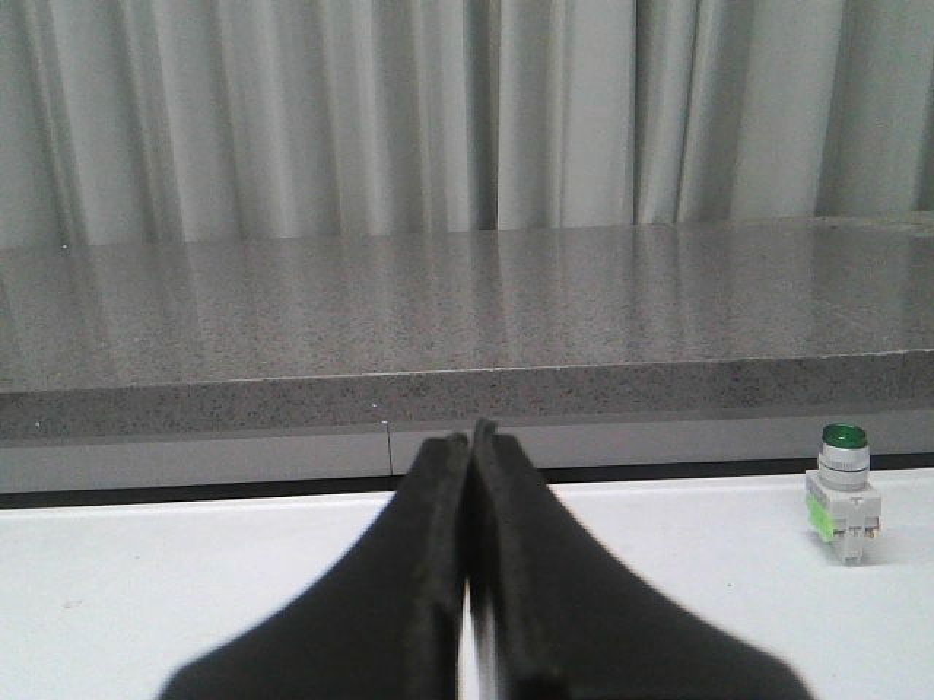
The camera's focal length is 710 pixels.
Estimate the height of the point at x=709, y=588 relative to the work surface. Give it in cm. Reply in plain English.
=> It's 0.0 cm up.
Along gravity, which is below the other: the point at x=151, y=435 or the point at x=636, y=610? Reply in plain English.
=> The point at x=151, y=435 is lower.
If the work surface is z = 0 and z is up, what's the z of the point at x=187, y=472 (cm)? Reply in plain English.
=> Its height is 2.2 cm.
